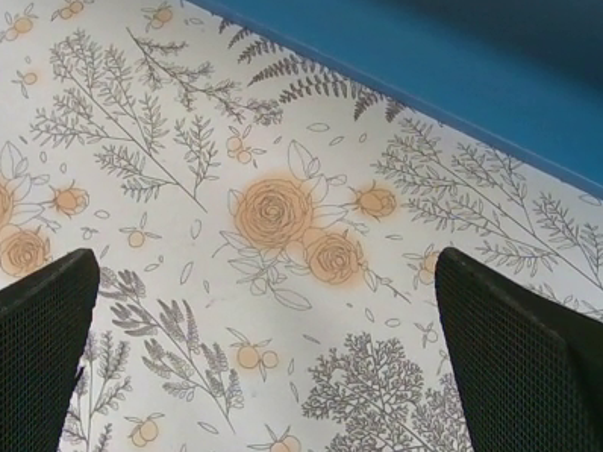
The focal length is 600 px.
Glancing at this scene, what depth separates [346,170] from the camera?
334mm

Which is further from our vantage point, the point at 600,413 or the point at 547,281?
the point at 547,281

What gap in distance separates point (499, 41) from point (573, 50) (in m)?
0.04

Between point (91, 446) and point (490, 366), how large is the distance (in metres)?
0.24

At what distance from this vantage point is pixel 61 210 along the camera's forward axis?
33.3 centimetres

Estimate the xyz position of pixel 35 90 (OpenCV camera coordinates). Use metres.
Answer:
(-0.166, -0.085, 0.358)

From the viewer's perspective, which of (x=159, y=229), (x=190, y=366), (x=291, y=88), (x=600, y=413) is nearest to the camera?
(x=600, y=413)

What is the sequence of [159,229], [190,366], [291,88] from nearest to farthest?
1. [190,366]
2. [159,229]
3. [291,88]

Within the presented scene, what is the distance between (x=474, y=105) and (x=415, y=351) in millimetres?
138

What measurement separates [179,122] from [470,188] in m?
0.17

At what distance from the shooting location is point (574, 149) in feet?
1.06

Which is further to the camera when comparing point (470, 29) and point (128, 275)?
point (470, 29)

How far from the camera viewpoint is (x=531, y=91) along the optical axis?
33.3cm

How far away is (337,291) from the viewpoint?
0.31 meters

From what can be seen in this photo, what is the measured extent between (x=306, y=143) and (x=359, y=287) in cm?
8.8

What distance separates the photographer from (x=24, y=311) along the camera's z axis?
0.10 meters

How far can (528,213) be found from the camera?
0.32 metres

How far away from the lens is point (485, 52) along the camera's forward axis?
34.2 centimetres

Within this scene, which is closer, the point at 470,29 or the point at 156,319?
the point at 156,319

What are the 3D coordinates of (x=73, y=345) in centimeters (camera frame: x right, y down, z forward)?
(-5.0, 2.6, 13.0)

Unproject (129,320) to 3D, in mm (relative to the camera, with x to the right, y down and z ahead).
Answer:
(-91, 49, 312)

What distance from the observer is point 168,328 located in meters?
0.31

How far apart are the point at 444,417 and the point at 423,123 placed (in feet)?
0.52
